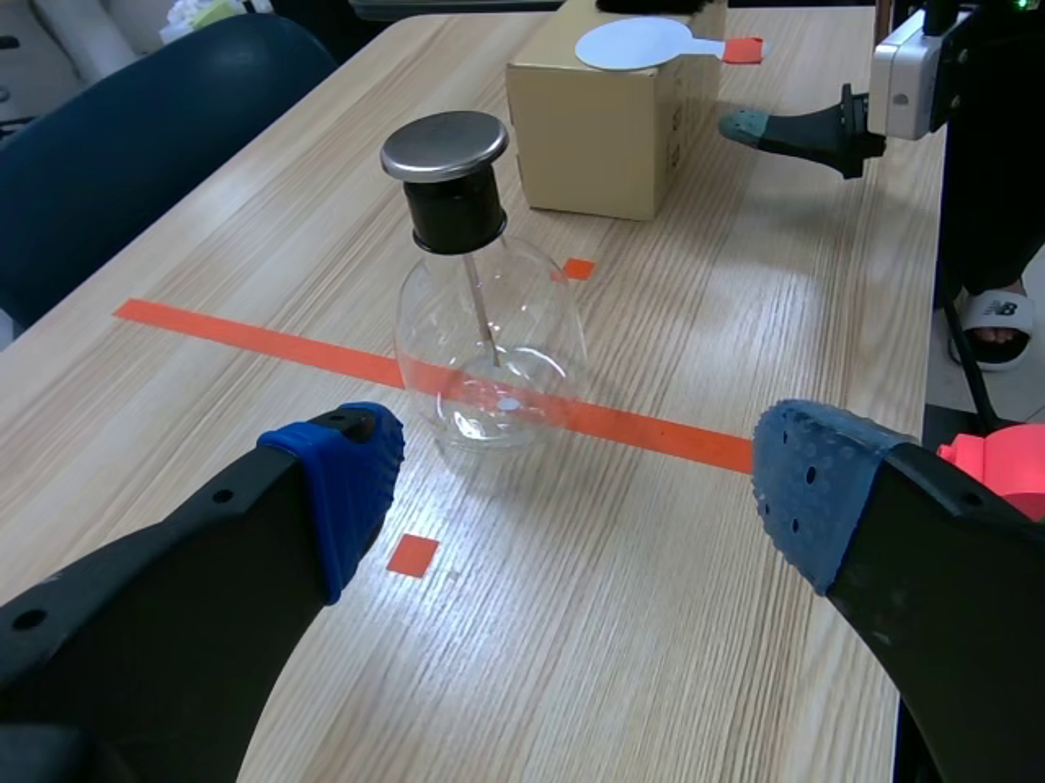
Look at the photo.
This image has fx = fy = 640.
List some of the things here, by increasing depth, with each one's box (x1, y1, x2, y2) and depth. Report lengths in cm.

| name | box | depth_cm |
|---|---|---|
| red plastic object | [937, 424, 1045, 520] | 24.2 |
| clear glass bottle | [382, 113, 586, 449] | 28.6 |
| orange tape square | [387, 533, 439, 577] | 30.5 |
| orange tape strip | [114, 300, 751, 473] | 32.1 |
| white paper paddle | [575, 16, 727, 70] | 38.1 |
| beige cardboard box | [506, 0, 725, 220] | 41.3 |
| orange tape square | [563, 258, 596, 281] | 42.3 |
| dark blue chair | [0, 15, 335, 328] | 56.4 |

